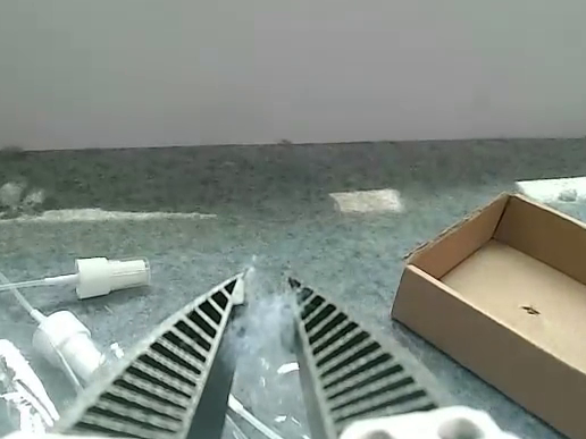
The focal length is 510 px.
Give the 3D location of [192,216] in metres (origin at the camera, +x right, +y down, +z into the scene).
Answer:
(-0.075, -0.003, 0.381)

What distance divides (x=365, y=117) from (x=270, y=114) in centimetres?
10.3

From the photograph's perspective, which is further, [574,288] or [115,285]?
[574,288]

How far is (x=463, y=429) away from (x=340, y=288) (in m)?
0.257

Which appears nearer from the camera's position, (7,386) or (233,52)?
(7,386)

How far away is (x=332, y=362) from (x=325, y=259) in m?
0.260

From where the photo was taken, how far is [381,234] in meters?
0.399

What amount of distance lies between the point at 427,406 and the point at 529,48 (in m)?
0.554

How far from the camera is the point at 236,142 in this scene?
491 millimetres

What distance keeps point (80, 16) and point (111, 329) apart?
0.822 feet

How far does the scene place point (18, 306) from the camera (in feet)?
0.922

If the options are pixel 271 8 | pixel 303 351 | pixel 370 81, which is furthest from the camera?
pixel 370 81

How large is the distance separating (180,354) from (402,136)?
488 millimetres

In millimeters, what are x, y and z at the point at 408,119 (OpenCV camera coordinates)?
(122, -106, 546)

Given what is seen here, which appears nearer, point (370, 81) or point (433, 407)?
point (433, 407)

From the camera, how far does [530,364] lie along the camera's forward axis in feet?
0.865

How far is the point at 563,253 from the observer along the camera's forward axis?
0.381 m

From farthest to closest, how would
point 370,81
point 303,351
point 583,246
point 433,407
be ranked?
1. point 370,81
2. point 583,246
3. point 303,351
4. point 433,407

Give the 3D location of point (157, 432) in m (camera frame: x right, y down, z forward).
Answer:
(-0.022, 0.035, 0.085)

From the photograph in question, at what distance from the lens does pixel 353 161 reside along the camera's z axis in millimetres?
498

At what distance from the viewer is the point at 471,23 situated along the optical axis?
0.507m

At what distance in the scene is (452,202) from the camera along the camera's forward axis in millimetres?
459

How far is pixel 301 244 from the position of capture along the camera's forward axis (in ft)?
1.221
